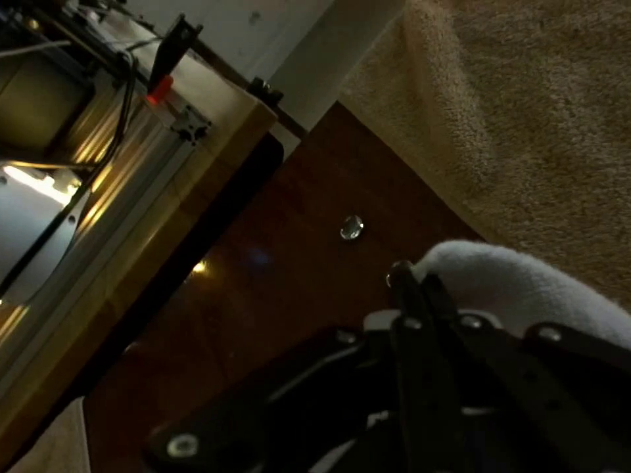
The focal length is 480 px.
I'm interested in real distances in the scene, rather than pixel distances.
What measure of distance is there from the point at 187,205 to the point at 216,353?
188mm

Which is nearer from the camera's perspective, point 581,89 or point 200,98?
point 581,89

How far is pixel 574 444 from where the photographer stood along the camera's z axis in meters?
0.075

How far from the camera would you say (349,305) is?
31.7 centimetres

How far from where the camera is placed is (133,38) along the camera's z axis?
78.8cm

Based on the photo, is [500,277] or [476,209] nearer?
[500,277]

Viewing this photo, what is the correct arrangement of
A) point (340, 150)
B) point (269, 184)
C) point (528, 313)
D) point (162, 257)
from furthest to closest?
1. point (162, 257)
2. point (269, 184)
3. point (340, 150)
4. point (528, 313)

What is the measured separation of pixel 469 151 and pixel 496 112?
30mm

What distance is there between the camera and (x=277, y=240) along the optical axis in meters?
0.395

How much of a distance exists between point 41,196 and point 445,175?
0.446 metres

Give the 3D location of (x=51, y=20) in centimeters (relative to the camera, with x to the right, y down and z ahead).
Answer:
(-35.2, -28.9, 65.9)

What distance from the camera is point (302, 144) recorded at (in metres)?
0.428

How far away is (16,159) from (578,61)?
0.548 metres

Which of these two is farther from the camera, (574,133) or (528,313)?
(574,133)

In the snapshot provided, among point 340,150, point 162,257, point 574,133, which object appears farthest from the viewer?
point 162,257

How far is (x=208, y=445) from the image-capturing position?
86mm

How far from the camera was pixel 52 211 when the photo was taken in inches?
21.25

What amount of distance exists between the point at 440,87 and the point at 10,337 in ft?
1.713

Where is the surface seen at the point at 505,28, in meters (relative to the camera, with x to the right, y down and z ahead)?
(0.128, -0.140, 0.321)

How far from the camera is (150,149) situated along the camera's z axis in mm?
526

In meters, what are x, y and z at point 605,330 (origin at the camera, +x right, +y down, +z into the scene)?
(0.083, 0.027, 0.135)

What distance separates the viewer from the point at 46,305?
543mm

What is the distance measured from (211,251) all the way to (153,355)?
0.347ft
